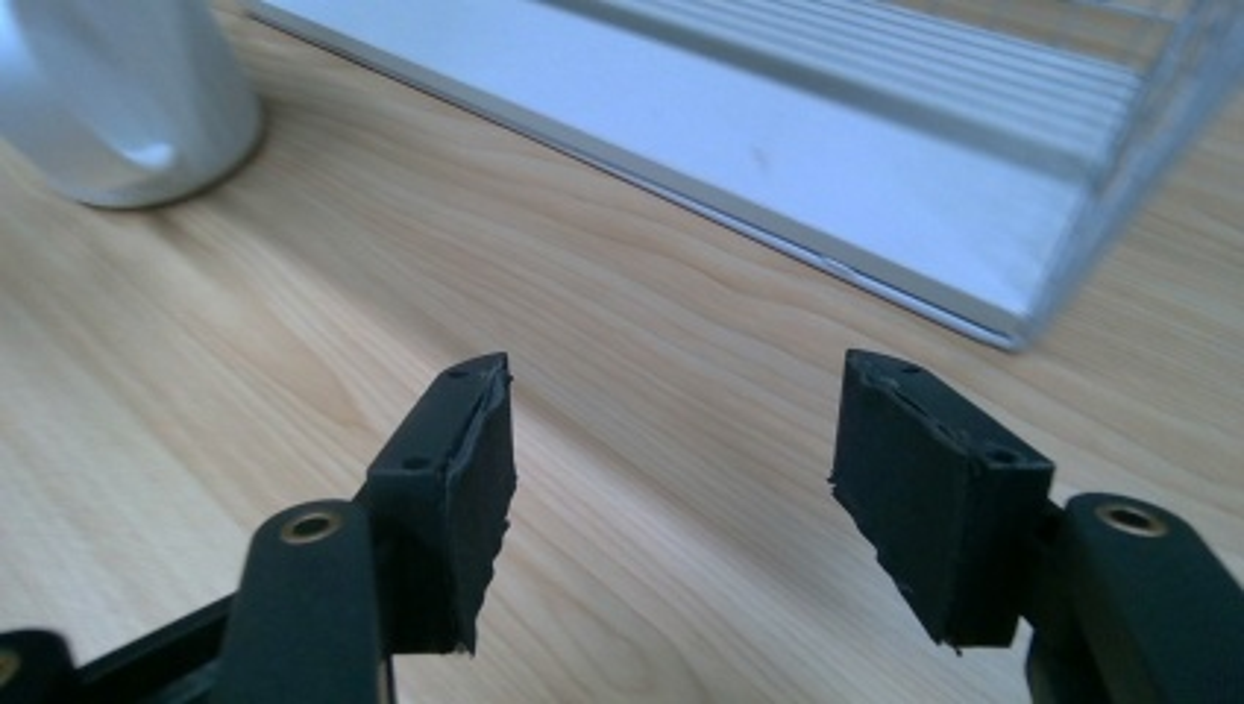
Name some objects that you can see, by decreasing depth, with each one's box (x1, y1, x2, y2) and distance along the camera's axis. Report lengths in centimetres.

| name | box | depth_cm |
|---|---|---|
| white wire dish rack | [249, 0, 1244, 349] | 21.9 |
| white mug | [0, 0, 261, 208] | 21.1 |

